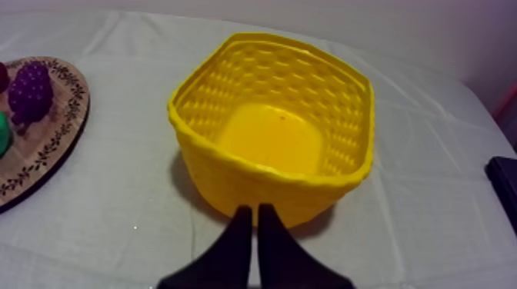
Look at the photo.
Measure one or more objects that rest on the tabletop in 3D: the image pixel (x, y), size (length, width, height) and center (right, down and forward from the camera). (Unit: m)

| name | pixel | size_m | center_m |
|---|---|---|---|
| yellow plastic basket | [285, 123] | [0.222, 0.182, 0.110] | [0.017, -0.021, 0.320] |

